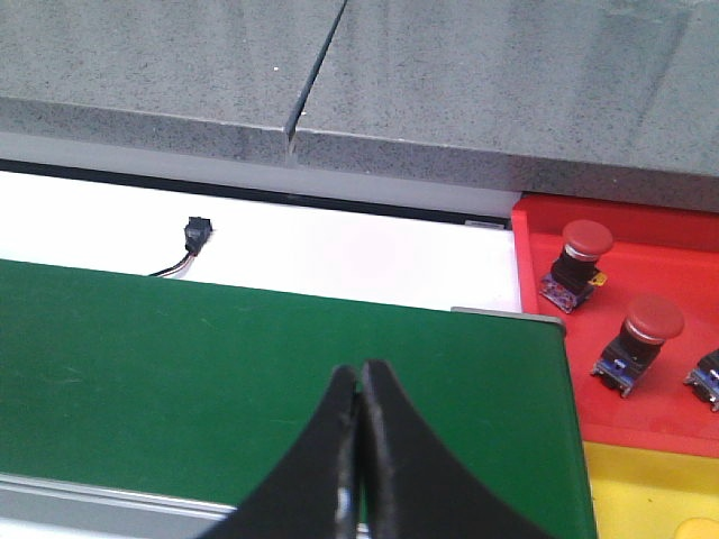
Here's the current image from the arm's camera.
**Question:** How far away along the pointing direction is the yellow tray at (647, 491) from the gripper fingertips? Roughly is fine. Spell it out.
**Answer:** Eight inches.

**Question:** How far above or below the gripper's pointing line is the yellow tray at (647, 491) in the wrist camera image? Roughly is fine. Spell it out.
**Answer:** Eight inches down.

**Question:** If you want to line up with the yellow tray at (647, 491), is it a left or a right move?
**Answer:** Right.

